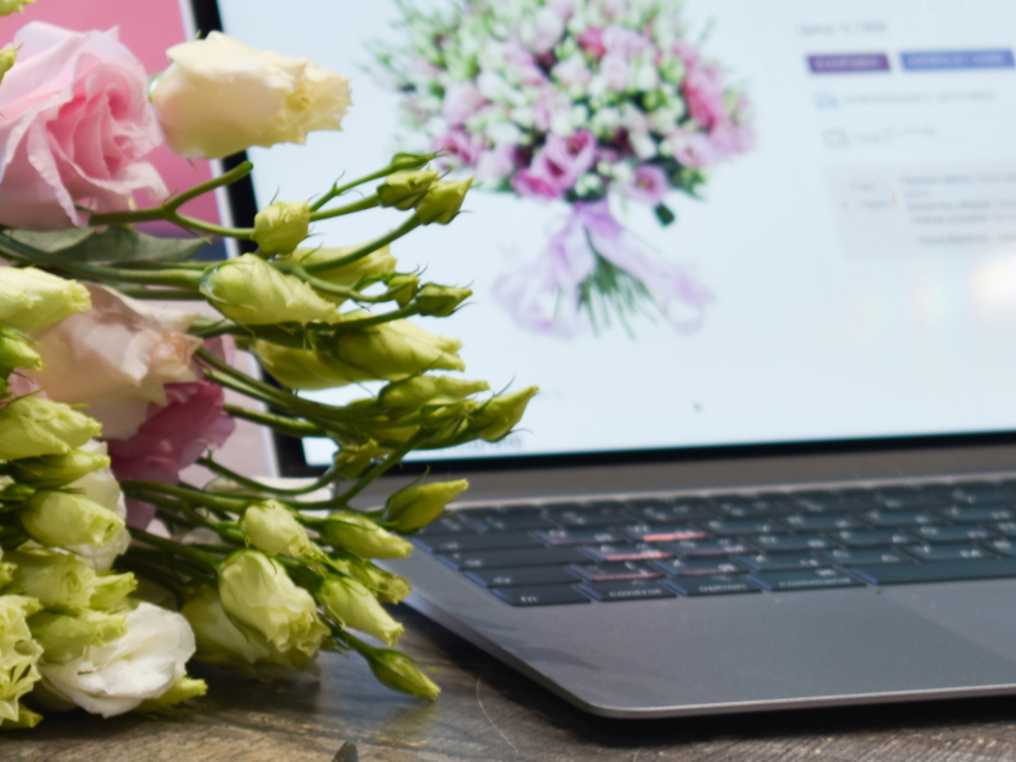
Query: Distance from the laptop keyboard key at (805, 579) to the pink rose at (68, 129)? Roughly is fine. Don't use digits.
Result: Twenty centimetres
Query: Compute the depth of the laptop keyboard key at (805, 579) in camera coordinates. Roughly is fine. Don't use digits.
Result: Forty-nine centimetres
